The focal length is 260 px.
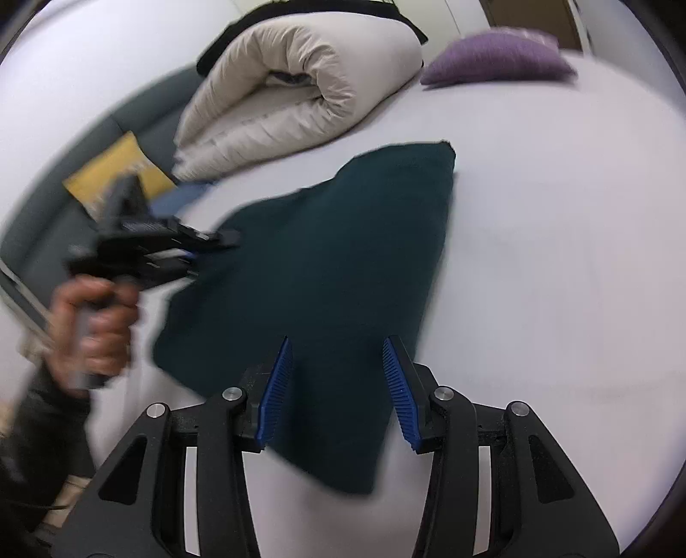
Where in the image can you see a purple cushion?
(497, 62)

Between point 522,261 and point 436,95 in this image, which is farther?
point 436,95

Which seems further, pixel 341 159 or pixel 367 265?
pixel 341 159

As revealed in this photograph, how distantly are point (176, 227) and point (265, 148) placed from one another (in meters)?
0.40

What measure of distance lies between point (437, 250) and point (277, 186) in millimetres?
353

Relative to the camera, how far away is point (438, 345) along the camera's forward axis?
0.14m

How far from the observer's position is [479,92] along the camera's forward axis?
0.37m

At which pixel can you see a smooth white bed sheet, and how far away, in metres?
(536, 258), 0.141 metres

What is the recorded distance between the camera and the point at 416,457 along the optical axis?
10.7cm

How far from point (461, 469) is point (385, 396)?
0.09m

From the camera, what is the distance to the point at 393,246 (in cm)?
16.4

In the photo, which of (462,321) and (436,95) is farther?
(436,95)

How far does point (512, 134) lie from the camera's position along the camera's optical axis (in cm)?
23.8

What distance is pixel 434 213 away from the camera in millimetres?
180

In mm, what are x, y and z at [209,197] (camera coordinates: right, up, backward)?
(-389, 238, -711)

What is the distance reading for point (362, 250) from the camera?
0.17m

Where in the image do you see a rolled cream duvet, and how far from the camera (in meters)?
[296,90], 0.461 meters

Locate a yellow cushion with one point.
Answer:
(116,172)

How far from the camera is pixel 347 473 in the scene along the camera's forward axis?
0.11 m

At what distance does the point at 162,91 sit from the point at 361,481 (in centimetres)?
182.9

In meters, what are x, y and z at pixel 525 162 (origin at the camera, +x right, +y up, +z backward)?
(0.190, 0.115, -0.200)
